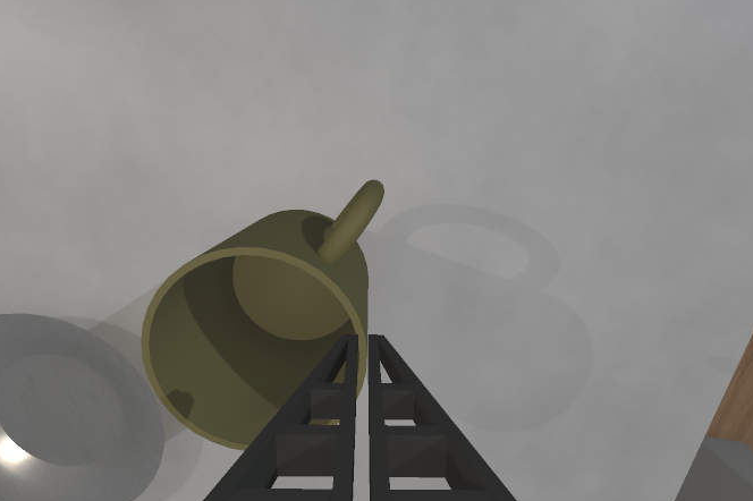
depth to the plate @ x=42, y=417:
28 centimeters.
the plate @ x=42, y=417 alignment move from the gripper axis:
22 centimeters left, then 12 centimeters down.
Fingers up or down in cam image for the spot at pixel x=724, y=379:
Down.
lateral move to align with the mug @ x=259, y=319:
7 centimeters left.
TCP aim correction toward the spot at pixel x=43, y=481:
23 centimeters left, then 17 centimeters down.
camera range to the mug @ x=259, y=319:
26 centimeters.
